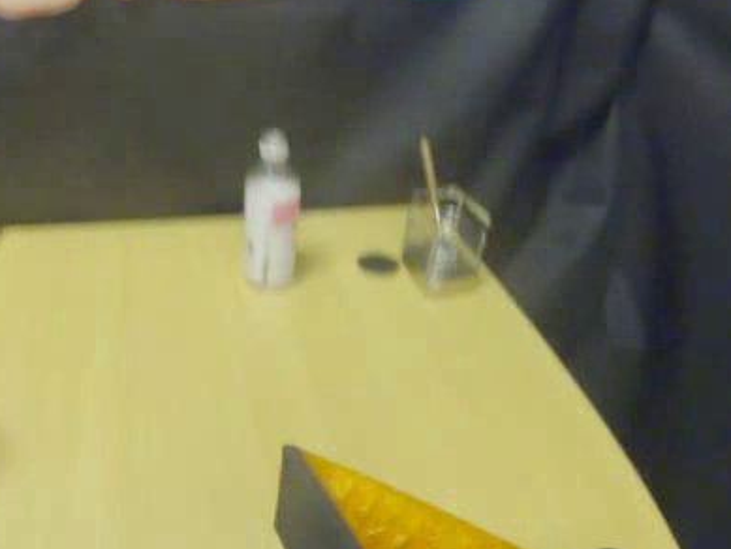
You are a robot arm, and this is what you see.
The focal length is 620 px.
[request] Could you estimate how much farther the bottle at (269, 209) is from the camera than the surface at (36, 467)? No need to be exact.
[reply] The bottle at (269, 209) is farther by 22 centimeters.
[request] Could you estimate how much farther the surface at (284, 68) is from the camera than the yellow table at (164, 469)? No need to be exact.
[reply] The surface at (284, 68) is farther by 26 centimeters.
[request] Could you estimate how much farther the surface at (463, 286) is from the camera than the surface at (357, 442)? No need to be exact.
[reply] The surface at (463, 286) is farther by 22 centimeters.
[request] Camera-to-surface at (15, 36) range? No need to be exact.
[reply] 56 centimeters, roughly.
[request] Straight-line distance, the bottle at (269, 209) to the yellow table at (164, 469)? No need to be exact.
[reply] That's roughly 32 centimeters.
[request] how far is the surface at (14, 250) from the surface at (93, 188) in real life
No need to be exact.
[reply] Somewhere around 14 centimeters.
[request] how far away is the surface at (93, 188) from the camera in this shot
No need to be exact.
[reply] Estimated at 73 centimeters.
